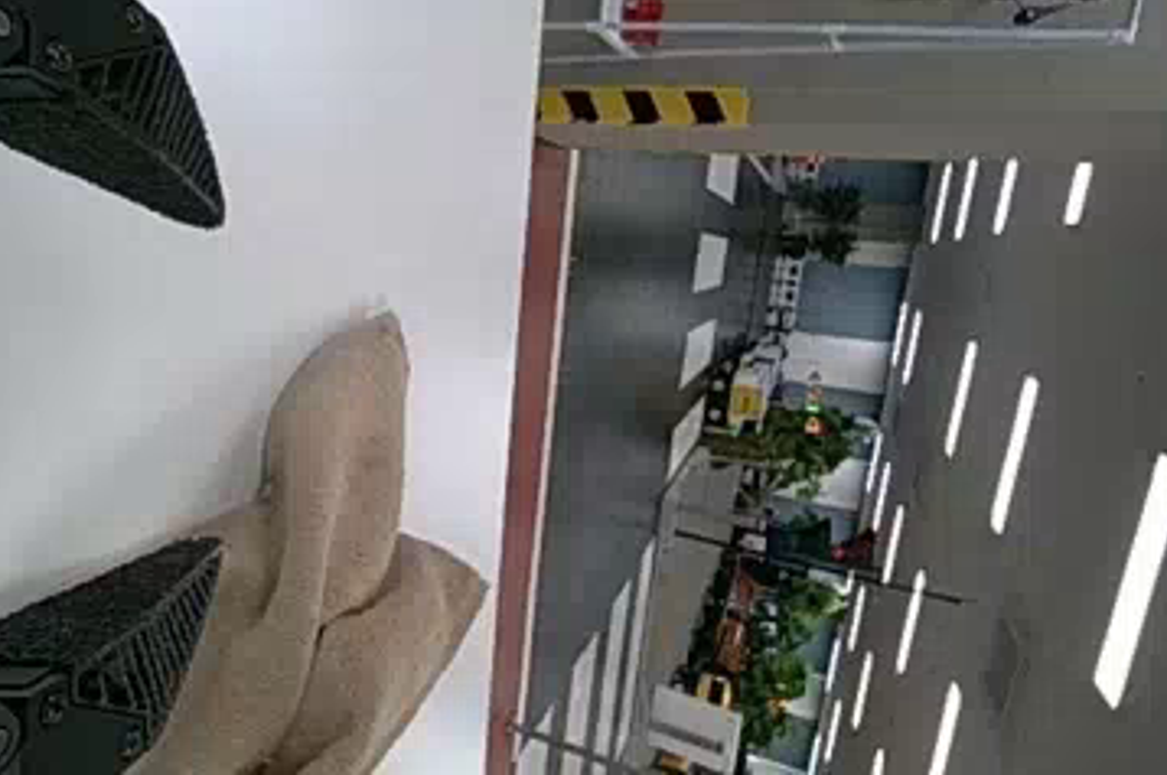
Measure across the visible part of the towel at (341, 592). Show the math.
True span ≈ 15.0 cm
Edges: (220, 520), (453, 659)
Apparent span = √((453 - 220)² + (659 - 520)²) = 271 px
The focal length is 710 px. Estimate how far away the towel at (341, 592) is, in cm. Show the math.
Distance = focal length · true span / apparent span = 710 · 15.0 / 271 = 39.3 cm
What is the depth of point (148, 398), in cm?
31.6
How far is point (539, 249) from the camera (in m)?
2.919
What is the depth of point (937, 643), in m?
6.771
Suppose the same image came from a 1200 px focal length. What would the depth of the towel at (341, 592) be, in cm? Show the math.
Distance = focal length · true span / apparent span = 1200 · 15.0 / 271 = 66.4 cm
